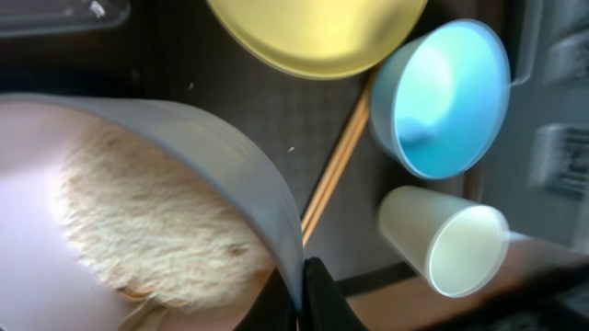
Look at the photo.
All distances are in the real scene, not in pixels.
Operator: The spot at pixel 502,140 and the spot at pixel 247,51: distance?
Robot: 26.4 centimetres
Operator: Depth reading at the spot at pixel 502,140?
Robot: 30.0 centimetres
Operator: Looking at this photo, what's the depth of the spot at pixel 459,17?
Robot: 27.3 centimetres
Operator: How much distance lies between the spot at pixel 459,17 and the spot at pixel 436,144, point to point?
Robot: 12.0 centimetres
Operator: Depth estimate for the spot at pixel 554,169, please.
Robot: 26.3 centimetres
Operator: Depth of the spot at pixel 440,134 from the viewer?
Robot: 27.9 centimetres
